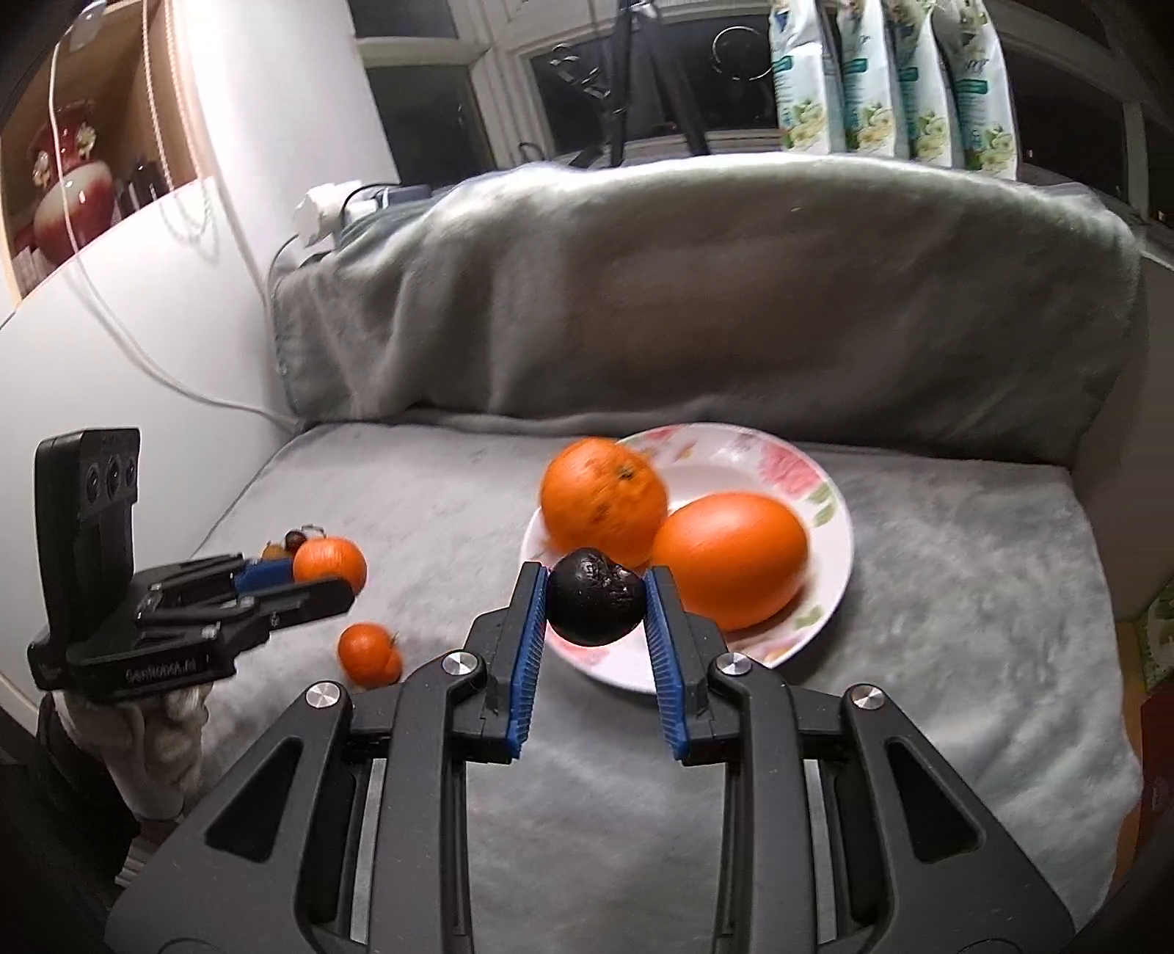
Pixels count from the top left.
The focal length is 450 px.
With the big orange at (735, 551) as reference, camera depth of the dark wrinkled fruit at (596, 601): closer.
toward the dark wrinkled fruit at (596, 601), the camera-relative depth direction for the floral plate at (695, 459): closer
